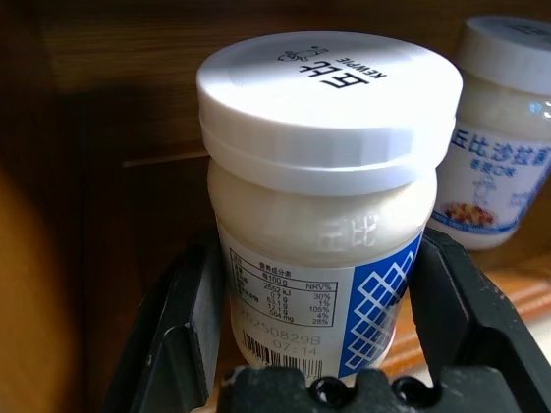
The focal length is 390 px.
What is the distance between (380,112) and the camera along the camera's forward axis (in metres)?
0.06

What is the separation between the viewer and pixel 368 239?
7.3 cm

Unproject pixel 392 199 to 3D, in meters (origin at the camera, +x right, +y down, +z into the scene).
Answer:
(0.022, -0.001, 0.070)

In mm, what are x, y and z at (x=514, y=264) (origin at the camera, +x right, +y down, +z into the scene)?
(118, 29, 185)

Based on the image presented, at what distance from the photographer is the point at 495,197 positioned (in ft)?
0.55

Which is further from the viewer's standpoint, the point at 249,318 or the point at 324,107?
the point at 249,318

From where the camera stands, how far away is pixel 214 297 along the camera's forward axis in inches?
3.74

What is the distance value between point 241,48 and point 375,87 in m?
0.04

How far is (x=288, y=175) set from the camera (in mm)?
65

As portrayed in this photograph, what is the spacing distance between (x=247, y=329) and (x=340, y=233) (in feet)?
0.15

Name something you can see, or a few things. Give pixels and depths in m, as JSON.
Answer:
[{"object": "white bottle", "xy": [320, 226], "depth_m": 0.070}]

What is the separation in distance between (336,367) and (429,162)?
59 mm

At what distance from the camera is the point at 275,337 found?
9.5 centimetres

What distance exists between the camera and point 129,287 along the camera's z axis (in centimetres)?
16.3

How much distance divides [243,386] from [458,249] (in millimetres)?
57

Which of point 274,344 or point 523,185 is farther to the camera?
point 523,185

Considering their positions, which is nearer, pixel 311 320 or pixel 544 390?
pixel 544 390

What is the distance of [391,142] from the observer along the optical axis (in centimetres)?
6.2
